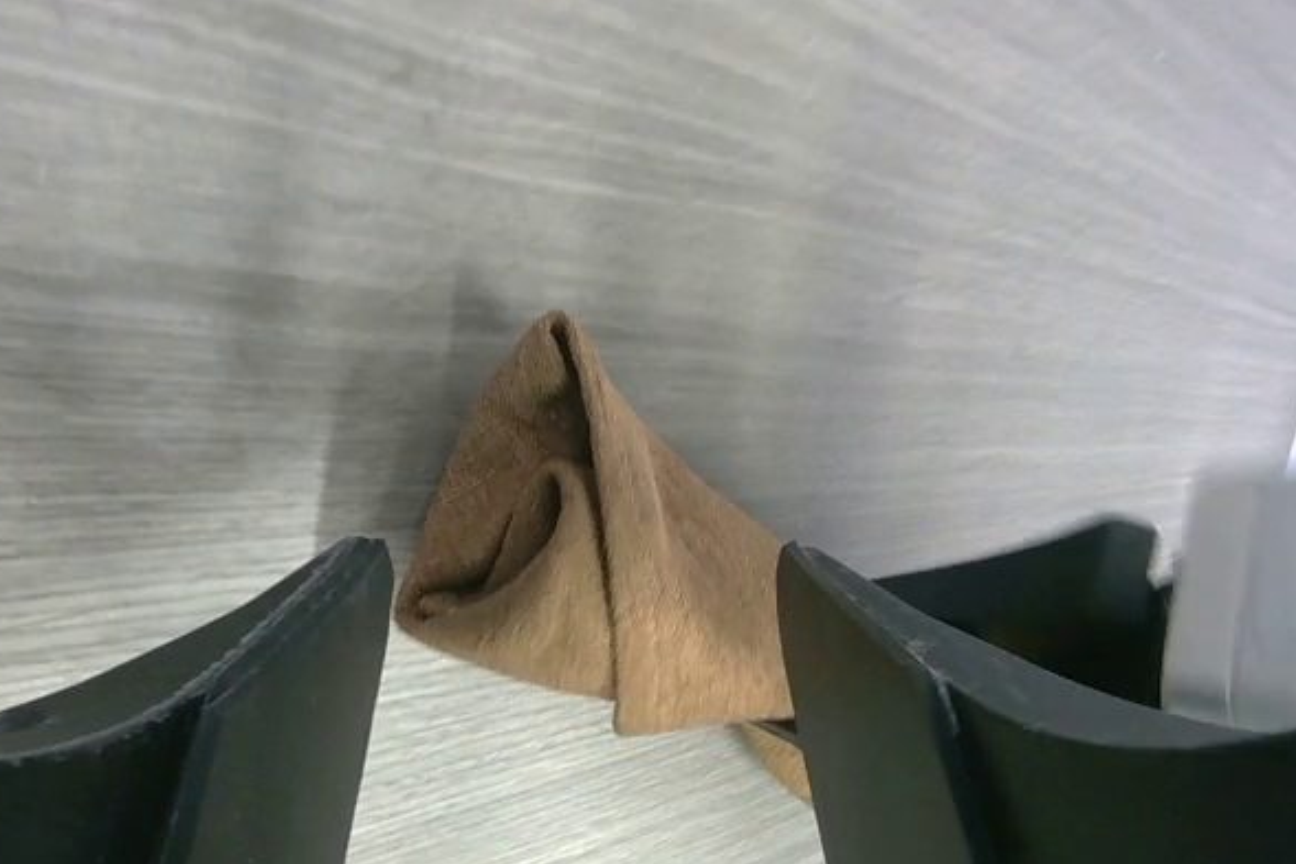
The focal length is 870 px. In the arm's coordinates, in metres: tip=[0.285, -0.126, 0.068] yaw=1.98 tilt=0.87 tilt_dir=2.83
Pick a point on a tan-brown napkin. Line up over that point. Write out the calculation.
Tan-brown napkin: pixel (579, 566)
Spot straight below the gripper: (450, 495)
Gap right in the picture ≈ 0.014 m
Gap up in the picture ≈ -0.010 m
Picture right, in the arm's axes = (cos(yaw), sin(yaw)) = (cos(1.98), sin(1.98)) = (-0.398, 0.917)
Picture up, in the arm's axes = (-sin(yaw), cos(yaw)) = (-0.917, -0.398)
Move = gap right · picture right + gap up · picture up = 0.014 · (-0.398, 0.917) + (-0.010) · (-0.917, -0.398) = (0.004, 0.017) m
Target = tip + move = (0.285, -0.126) + (0.004, 0.017) = (0.289, -0.109) m
Length of the move = √(0.004² + 0.017²) = 0.017 m
Lined up already (within 0.02 m)? 0.017 < 0.02, so yes
